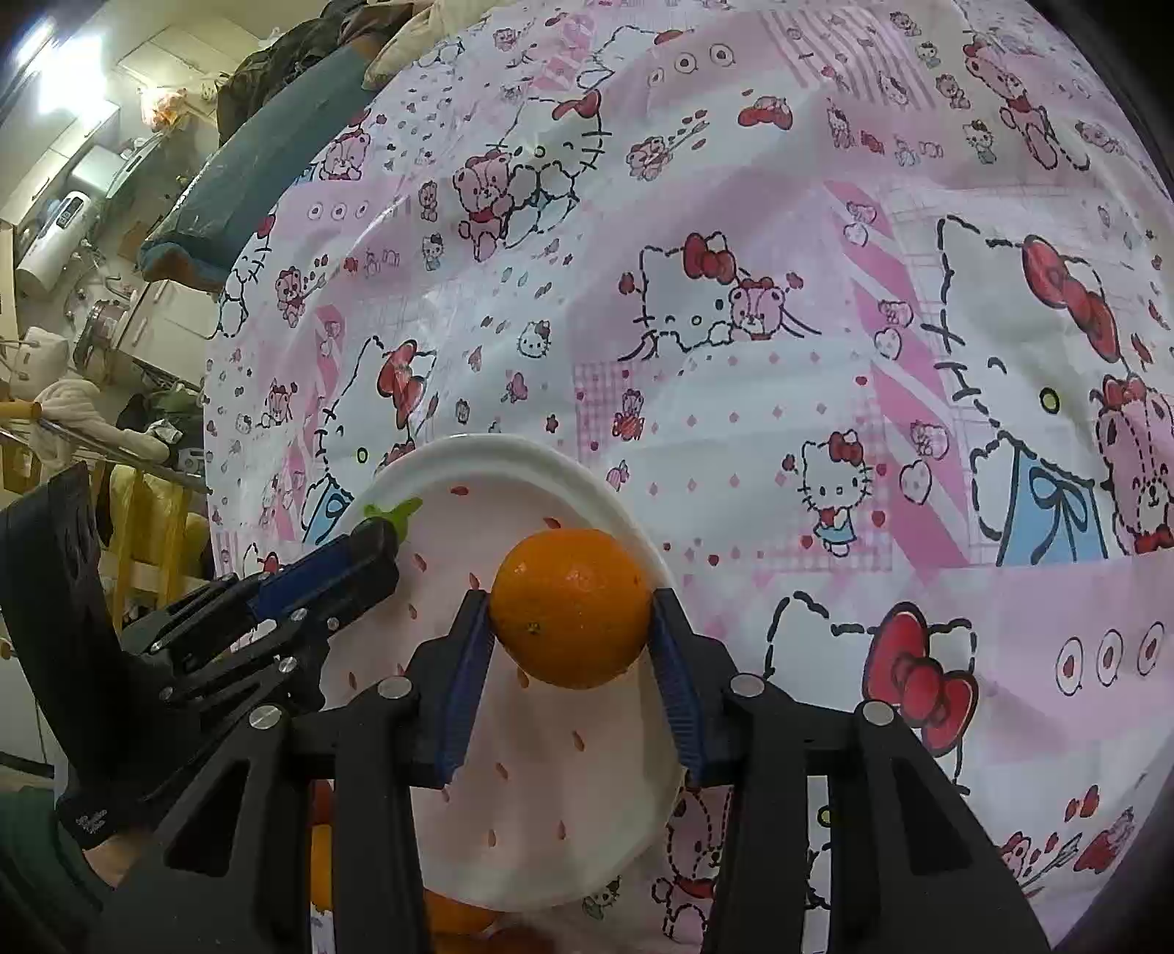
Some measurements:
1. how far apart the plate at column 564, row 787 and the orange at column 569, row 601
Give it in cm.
About 10 cm.
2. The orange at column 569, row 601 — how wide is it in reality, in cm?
About 4 cm.
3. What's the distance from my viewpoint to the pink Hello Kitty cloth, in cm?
About 14 cm.
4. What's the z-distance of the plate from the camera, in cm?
About 14 cm.
